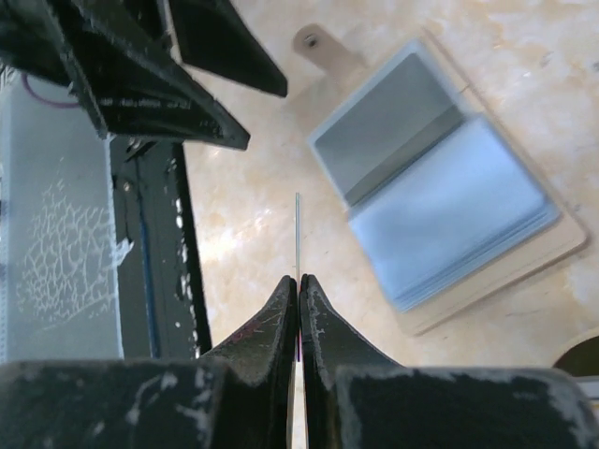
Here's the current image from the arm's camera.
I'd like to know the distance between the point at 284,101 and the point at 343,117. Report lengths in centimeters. ~7.3 cm
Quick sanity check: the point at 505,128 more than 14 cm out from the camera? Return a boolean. True
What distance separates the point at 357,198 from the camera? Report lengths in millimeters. I'd say 252 mm.
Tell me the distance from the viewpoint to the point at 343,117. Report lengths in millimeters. Roughly 261 mm from the viewpoint.
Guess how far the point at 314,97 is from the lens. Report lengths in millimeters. 297 mm from the camera.
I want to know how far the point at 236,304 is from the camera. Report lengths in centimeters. I'd say 32.5 cm.
